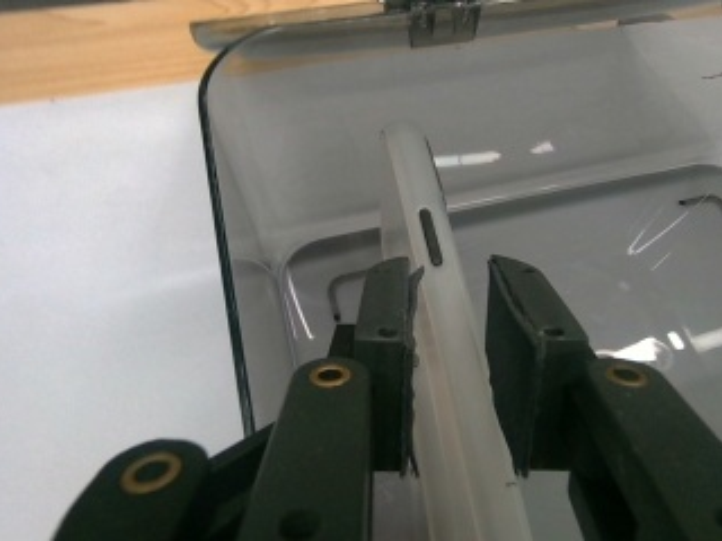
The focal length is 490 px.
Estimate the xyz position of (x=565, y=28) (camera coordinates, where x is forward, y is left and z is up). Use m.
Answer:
(0.140, -0.060, 0.072)

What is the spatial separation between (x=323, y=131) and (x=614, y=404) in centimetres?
12.2

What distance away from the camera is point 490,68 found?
0.147 metres

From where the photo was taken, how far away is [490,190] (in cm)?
21.5

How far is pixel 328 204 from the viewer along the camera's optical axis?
7.76 inches

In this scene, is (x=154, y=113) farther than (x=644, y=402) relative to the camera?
Yes

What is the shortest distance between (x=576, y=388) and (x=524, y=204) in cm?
15.6

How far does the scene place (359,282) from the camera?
19.6 centimetres

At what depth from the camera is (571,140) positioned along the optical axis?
0.651ft

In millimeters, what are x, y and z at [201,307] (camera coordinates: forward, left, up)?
(191, 60, -14)

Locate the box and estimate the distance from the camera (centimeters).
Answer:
(621, 314), 18.9 centimeters

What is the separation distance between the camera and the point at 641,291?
0.194m

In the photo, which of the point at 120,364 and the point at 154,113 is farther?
the point at 154,113

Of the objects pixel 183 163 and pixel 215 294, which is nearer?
pixel 215 294

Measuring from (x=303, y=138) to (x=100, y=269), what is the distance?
4.00 inches

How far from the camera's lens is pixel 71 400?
176mm

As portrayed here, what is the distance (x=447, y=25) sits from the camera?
0.420 feet

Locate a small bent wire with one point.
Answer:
(718, 210)

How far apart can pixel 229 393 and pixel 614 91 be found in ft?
0.585
